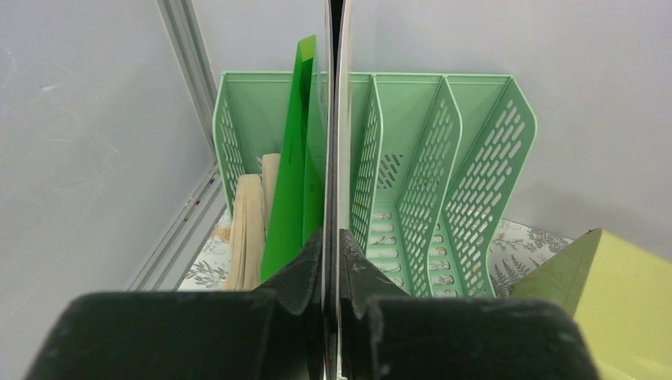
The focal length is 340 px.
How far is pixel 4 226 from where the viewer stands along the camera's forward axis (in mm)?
326

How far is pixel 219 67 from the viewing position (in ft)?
1.696

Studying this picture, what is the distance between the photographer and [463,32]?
372 millimetres

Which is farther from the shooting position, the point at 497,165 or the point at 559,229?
the point at 559,229

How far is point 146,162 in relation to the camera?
489 mm

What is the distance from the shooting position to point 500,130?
1.352ft

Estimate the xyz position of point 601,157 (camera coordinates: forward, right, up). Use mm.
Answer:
(442, 347, 47)

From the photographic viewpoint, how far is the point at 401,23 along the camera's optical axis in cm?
38.4

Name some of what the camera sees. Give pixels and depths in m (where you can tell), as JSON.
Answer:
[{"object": "green file rack", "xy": [444, 158], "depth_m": 0.386}, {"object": "thin board", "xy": [337, 119]}, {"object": "folder", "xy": [297, 158], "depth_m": 0.262}]

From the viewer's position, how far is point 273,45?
1.502 feet

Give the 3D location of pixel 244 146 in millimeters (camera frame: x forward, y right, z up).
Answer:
(434, -119, 61)

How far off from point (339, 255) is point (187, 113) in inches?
20.49

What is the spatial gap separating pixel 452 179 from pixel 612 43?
0.257m

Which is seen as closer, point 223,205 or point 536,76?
point 536,76

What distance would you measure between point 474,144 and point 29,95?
1.648 ft

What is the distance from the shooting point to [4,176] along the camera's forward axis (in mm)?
313

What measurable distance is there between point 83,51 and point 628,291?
0.601 meters

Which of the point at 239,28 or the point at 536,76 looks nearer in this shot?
the point at 536,76
